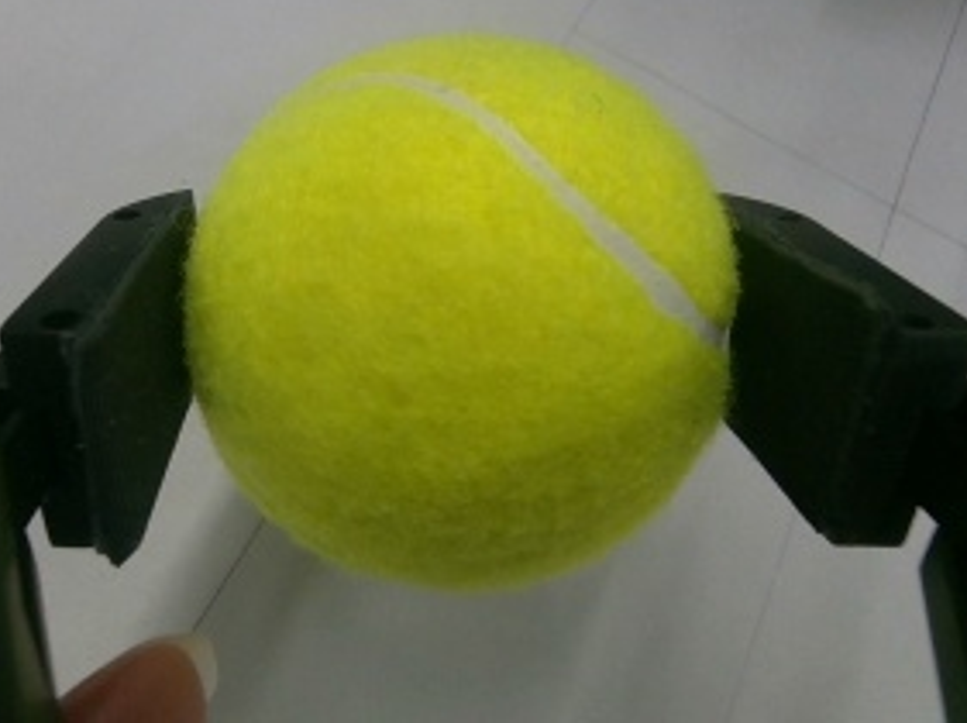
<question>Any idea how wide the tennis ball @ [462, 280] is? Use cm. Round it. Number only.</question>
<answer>7</answer>
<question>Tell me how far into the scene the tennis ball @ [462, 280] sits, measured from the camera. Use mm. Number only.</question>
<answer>78</answer>
